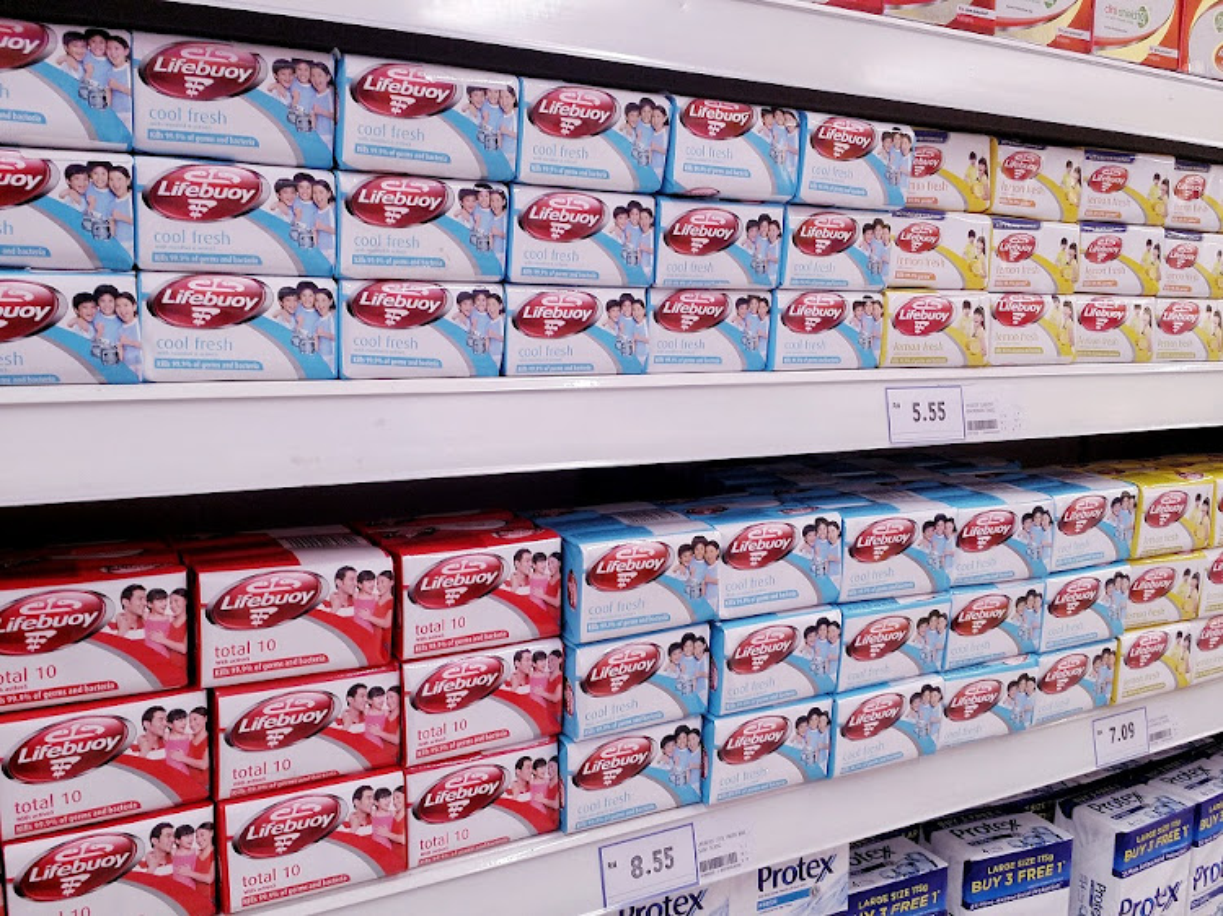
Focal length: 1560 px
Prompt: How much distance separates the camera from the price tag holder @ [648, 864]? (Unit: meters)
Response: 0.826 m

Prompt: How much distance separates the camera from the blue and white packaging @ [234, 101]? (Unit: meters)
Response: 0.697 m

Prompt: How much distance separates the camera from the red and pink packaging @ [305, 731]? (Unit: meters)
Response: 0.747 m

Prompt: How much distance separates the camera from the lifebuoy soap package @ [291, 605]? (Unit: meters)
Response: 0.738 m

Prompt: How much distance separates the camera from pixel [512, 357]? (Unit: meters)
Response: 0.763 m

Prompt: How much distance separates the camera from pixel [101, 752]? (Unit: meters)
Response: 0.710 m

